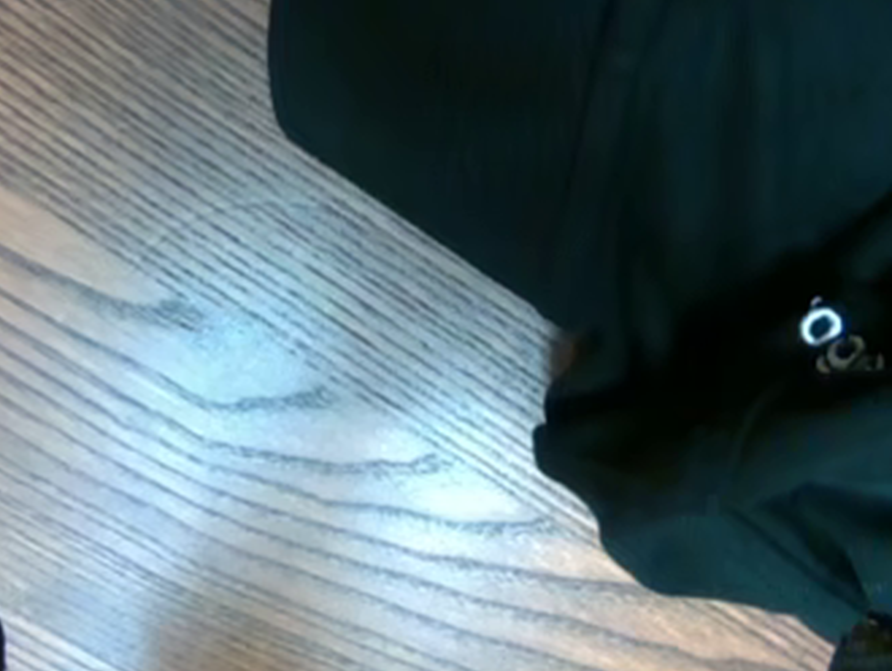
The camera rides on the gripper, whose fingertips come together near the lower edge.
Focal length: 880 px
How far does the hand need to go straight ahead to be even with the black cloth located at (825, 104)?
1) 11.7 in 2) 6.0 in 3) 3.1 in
3

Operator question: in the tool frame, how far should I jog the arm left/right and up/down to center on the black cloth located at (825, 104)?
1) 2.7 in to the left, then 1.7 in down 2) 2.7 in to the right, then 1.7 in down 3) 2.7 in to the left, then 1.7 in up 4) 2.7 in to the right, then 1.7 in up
4

